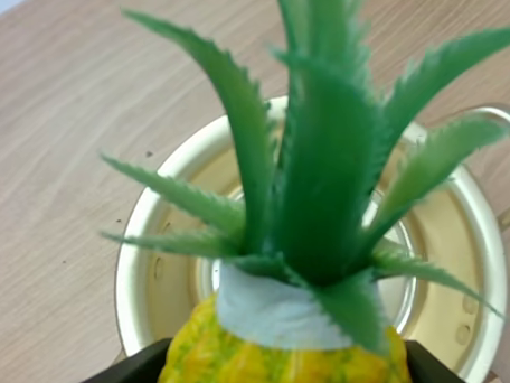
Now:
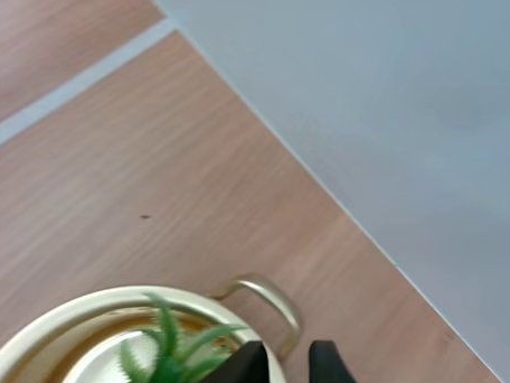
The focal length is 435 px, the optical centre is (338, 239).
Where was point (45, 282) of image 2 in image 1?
[209, 96]
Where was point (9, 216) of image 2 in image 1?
[175, 7]
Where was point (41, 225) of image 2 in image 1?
[210, 24]
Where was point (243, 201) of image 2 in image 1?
[447, 34]
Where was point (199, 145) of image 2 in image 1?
out of view
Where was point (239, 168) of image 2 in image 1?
out of view
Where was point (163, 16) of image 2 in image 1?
out of view
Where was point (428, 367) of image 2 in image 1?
out of view
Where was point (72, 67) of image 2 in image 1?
out of view
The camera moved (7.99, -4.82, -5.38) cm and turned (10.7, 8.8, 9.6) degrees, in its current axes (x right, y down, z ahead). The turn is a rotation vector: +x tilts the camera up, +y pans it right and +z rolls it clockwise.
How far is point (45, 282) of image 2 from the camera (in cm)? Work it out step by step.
Same point in image 1: (209, 96)
Lens distortion: small
With the camera's turn undone = (209, 96) rotated by (-10.7, -8.8, -9.6) degrees = (123, 205)
Disparity in x = 123 - 45 = 78 px
Pixels from centre = 123 - 338 = -215 px
Depth = (focal length × move right - pixels from centre × move ahead) / disparity = (435 × 7.99 - (-215) × (-5.38)) / 78 = (3475.65 - 1156.7) / 78 = 2318.95 / 78 = 29.7 cm
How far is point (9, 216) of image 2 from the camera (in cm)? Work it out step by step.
Same point in image 1: (175, 7)
Lens distortion: small
With the camera's turn undone = (175, 7) rotated by (-10.7, -8.8, -9.6) degrees = (78, 124)
Disparity in y = 124 - 216 = -92 px
Pixels from centre = 124 - 239 = -115 px
Depth = (focal length × move down - pixels from centre × move ahead) / disparity = (435 × (-4.82) - (-115) × (-5.38)) / (-92) = (-2096.7 - 618.7) / (-92) = -2715.4 / (-92) = 29.5 cm
